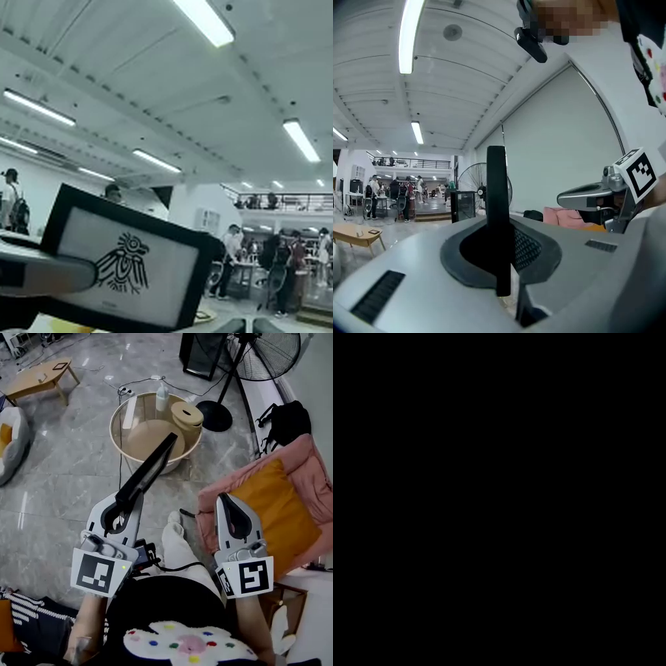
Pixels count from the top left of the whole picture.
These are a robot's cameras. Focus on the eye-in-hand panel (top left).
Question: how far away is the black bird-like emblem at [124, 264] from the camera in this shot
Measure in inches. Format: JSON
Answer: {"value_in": 8.1}

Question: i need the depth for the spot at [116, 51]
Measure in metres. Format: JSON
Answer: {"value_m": 2.664}

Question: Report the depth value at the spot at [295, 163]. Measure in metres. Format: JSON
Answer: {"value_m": 4.130}

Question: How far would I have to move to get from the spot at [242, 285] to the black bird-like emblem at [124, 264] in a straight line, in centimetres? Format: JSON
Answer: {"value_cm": 481.7}

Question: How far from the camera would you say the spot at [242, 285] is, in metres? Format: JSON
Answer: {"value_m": 4.169}

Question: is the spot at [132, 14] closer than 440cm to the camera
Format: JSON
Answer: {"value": true}

